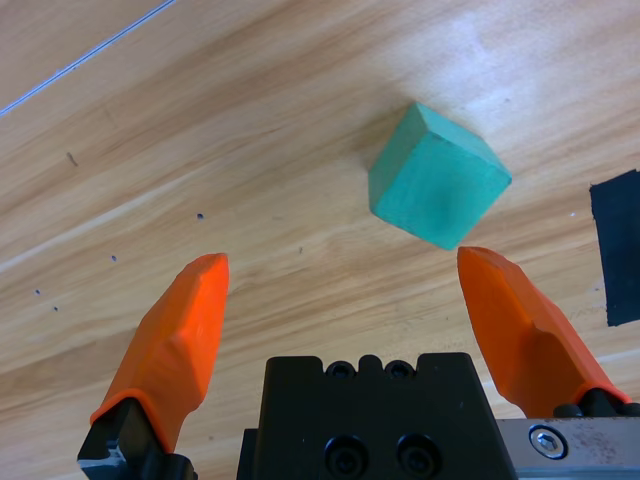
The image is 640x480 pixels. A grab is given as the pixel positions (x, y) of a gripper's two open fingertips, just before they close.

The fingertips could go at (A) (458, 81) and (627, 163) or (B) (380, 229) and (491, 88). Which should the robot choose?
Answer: B

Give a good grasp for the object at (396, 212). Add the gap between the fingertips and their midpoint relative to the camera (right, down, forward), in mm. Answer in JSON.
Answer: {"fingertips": [[353, 101], [490, 223]], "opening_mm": 90, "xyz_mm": [49, -35, 178]}

